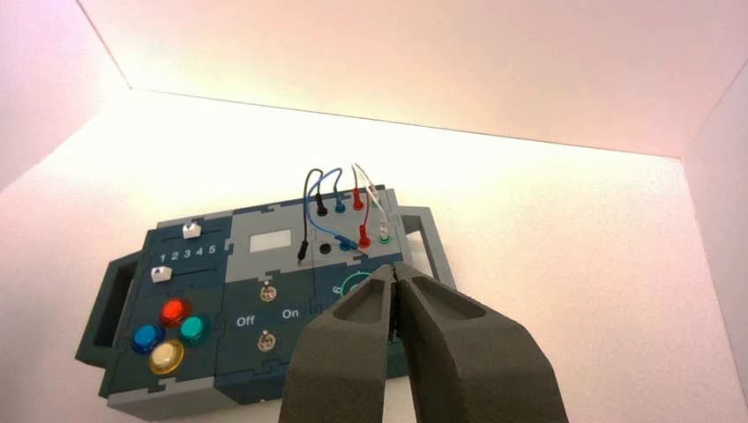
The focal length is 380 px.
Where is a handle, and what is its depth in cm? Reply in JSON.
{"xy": [94, 348], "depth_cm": 37.9}
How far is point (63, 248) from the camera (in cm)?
58.5
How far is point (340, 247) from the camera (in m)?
0.433
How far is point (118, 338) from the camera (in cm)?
38.3
